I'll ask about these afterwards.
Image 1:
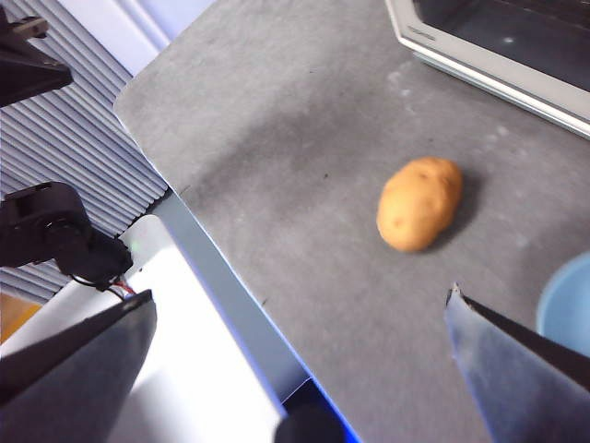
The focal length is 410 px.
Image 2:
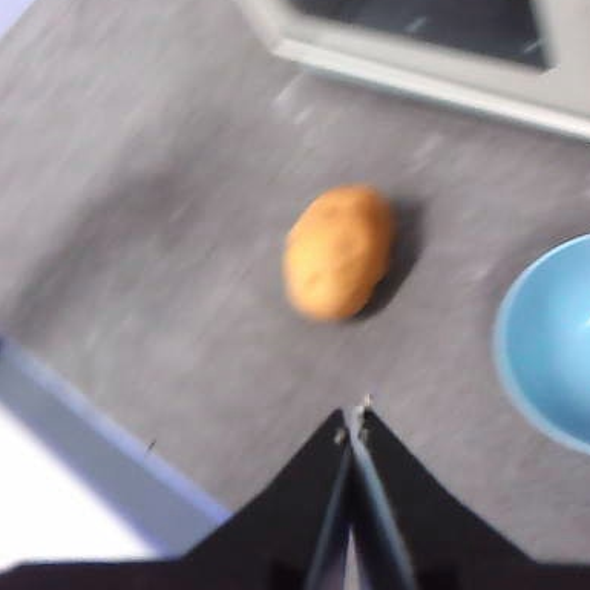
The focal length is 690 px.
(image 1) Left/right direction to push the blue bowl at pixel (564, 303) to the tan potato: left.
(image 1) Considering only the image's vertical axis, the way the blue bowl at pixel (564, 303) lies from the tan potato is down.
